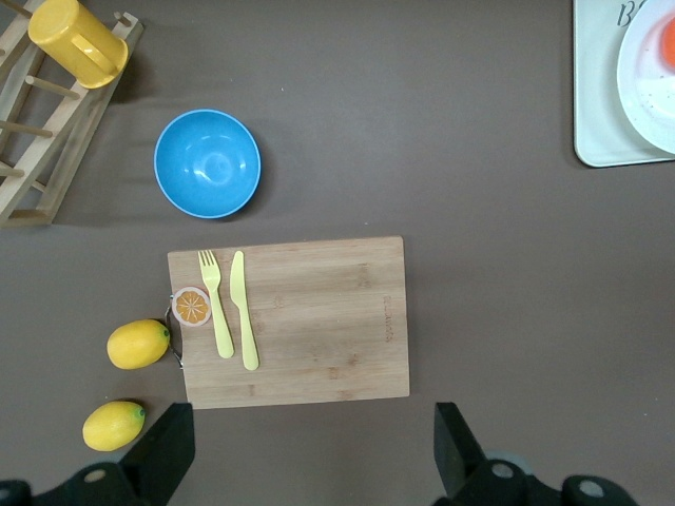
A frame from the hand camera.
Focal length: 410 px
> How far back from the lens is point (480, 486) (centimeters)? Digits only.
9.8
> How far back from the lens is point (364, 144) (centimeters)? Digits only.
56.2
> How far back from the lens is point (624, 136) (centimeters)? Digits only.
55.6
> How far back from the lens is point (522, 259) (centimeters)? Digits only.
58.3
